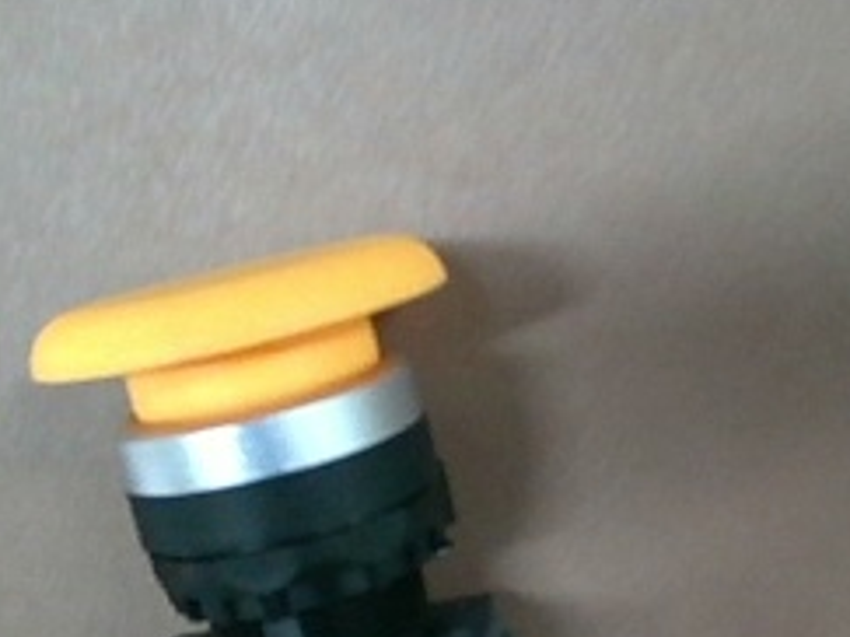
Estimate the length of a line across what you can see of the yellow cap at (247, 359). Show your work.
True size ≈ 1.3 cm
Endpoints: (227, 272), (260, 411)
Size in pixels = sqrt((260 - 227)^2 + (411 - 272)^2) = 143 px
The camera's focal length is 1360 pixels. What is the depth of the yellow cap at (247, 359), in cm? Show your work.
Distance = focal length * true size / size in pixels = 1360 * 1.3 / 143 = 12.4 cm
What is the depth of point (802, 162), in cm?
13.8
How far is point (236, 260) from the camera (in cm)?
14.6
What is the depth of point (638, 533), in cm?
14.7
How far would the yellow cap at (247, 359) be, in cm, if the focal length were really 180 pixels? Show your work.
Distance = focal length * true size / size in pixels = 180 * 1.3 / 143 = 1.6 cm
